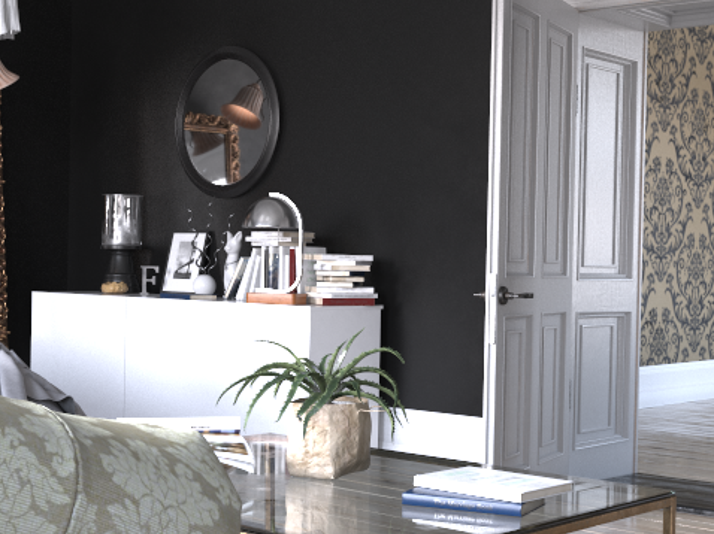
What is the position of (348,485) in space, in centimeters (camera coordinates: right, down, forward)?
(-2, 54, 329)

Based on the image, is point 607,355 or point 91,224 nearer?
point 607,355

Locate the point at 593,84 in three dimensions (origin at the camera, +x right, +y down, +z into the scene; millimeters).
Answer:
(1200, -927, 6702)

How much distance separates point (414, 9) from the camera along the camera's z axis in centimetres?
713

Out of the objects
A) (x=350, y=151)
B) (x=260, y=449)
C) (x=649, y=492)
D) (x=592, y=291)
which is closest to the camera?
(x=649, y=492)

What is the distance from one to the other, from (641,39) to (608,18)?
42 cm

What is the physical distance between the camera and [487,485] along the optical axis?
3.01 m

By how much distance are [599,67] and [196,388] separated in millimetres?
2759

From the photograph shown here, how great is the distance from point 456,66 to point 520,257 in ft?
4.97

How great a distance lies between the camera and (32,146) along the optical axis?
8.91m

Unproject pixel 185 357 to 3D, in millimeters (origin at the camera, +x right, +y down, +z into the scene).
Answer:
(-946, 501, 7340)

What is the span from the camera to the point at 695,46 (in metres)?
11.0

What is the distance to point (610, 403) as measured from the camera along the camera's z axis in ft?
22.6

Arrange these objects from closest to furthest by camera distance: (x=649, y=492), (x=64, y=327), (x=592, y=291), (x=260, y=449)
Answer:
(x=649, y=492), (x=260, y=449), (x=592, y=291), (x=64, y=327)

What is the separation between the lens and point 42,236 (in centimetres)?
899

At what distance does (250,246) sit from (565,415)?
7.95 ft

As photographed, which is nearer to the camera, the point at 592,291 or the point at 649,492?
the point at 649,492

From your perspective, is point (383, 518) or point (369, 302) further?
point (369, 302)

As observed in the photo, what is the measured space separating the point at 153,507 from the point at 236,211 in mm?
6769

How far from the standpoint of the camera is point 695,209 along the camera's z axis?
36.3 feet

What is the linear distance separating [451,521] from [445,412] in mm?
4114

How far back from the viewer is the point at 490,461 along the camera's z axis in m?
5.52

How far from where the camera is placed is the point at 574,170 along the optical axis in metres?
6.43
